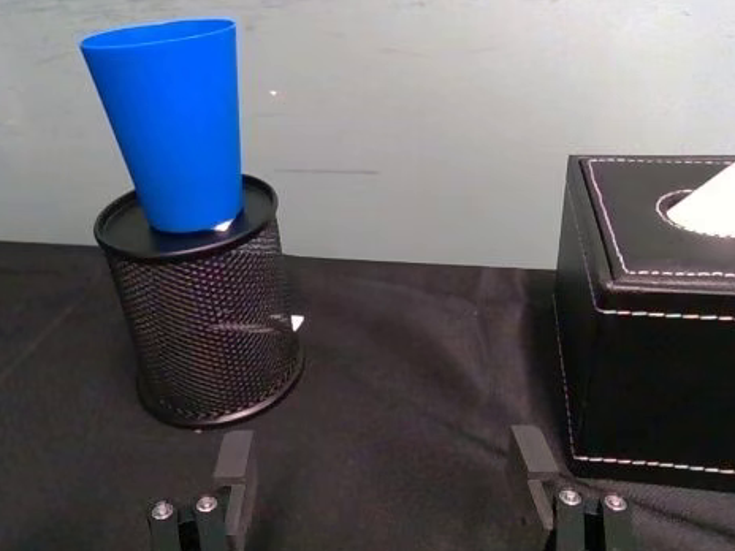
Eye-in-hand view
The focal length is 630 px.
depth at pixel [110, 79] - 22.9cm
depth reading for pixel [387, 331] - 35.5cm
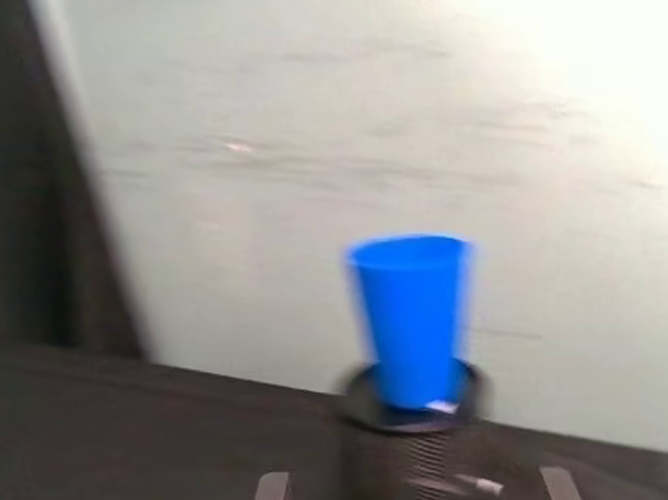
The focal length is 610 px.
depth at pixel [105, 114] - 97.0cm
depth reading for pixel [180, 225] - 95.9cm
